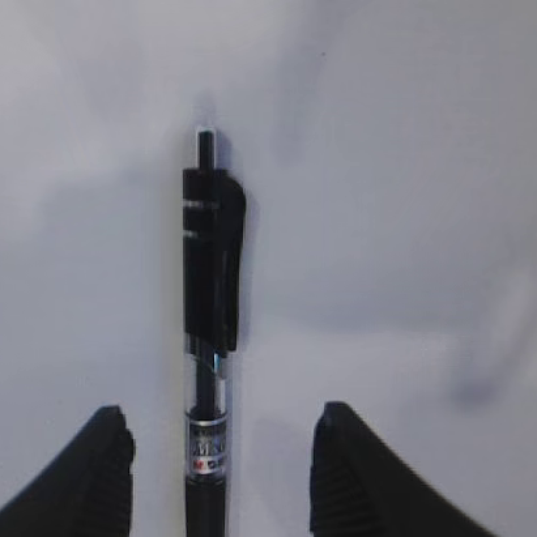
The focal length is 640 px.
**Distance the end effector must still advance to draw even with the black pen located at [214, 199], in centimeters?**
5.6 centimeters

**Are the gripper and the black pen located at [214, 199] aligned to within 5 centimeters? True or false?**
true

